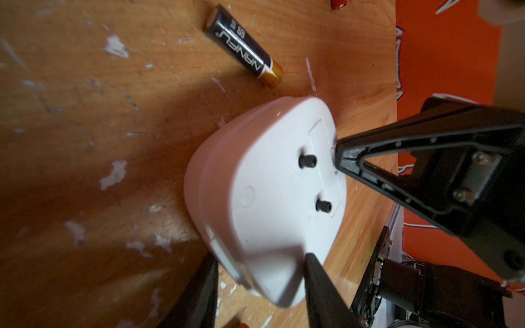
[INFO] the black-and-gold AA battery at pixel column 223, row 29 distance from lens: 9 cm
